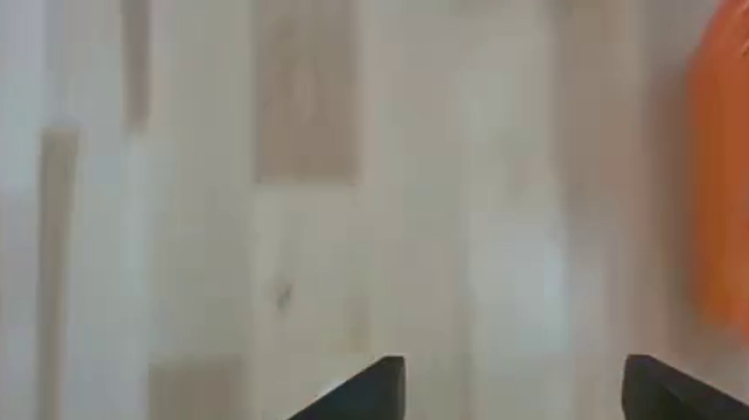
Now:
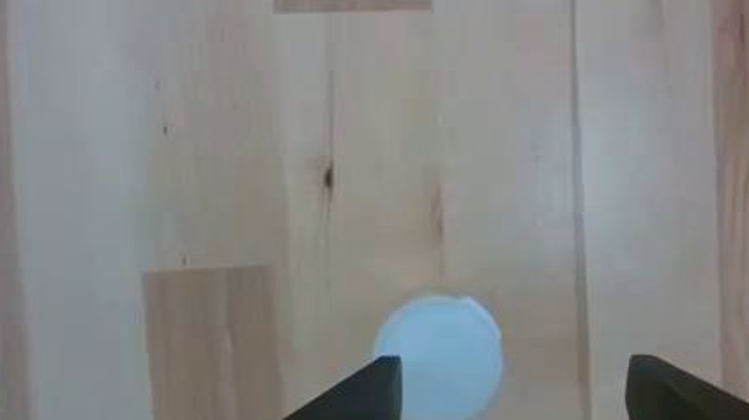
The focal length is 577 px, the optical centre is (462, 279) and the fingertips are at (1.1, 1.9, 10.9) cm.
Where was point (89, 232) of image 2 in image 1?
[111, 336]
